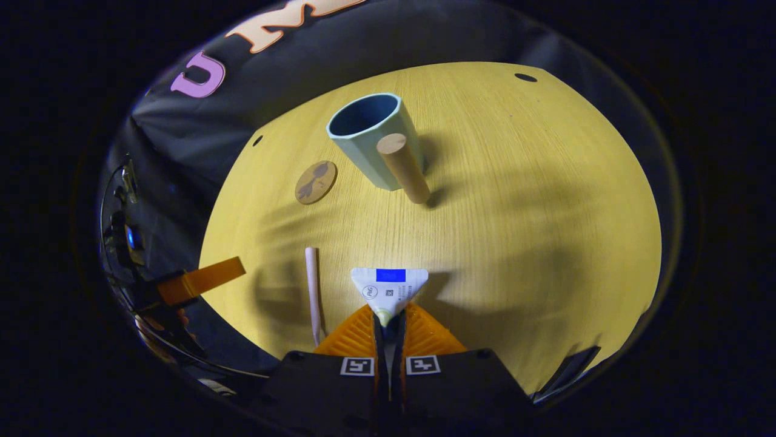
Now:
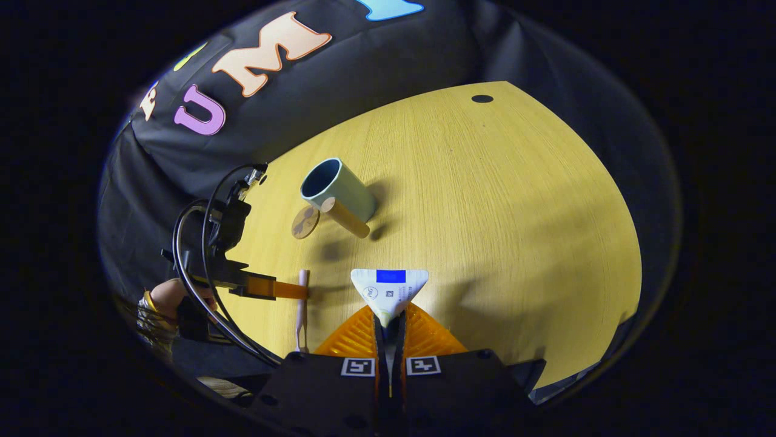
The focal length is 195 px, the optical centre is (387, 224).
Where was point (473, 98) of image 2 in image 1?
[516, 75]
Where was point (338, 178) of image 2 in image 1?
[398, 112]
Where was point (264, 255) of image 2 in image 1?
[256, 226]
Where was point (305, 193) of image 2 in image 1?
[337, 132]
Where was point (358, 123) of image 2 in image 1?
[382, 80]
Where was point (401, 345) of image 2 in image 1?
on the gripper
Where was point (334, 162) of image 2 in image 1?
[384, 98]
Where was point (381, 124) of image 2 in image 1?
[413, 82]
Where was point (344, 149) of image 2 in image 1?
hidden
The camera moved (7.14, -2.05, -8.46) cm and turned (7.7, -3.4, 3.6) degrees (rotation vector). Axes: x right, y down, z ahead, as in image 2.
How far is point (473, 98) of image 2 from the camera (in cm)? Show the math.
In image 1: (516, 75)
Lens distortion: too large to triangulate
Estimated depth ~ 34.3 cm
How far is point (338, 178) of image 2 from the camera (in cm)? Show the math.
In image 1: (398, 112)
Lens distortion: too large to triangulate
Estimated depth ~ 22.9 cm
